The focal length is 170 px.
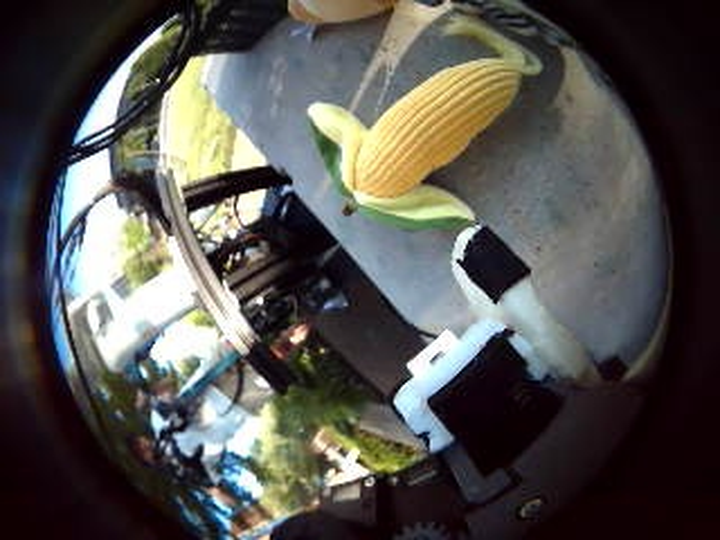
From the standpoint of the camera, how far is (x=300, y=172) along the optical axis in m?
0.237

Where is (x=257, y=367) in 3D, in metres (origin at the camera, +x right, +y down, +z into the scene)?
(-0.168, 0.167, 0.228)

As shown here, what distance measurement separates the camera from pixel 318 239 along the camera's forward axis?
379 mm

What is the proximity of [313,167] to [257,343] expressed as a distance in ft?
0.956

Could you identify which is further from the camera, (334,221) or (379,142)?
(334,221)

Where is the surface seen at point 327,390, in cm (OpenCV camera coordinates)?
(-39.2, 148.4, 175.2)

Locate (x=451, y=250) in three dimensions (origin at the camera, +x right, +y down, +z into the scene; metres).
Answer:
(0.101, -0.017, 0.177)

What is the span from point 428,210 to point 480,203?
5.5 cm

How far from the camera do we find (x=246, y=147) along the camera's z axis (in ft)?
3.389

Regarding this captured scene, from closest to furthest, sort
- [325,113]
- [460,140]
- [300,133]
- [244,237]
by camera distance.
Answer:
[460,140] < [325,113] < [300,133] < [244,237]

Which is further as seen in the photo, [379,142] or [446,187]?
[446,187]

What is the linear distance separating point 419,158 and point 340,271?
510 mm

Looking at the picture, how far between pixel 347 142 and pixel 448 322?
253mm

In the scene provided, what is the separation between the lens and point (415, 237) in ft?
0.638

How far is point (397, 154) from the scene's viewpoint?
110 millimetres

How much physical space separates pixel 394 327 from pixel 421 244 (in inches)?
42.34

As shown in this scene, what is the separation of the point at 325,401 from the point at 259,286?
2.136 m

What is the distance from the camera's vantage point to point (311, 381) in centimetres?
170.4

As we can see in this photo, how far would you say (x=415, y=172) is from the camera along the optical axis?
11.8 cm

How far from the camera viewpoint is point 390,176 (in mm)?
124

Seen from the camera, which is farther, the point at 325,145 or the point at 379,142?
the point at 325,145

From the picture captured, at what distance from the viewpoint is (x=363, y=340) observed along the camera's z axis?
4.655ft

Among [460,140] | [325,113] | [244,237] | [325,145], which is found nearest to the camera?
[460,140]
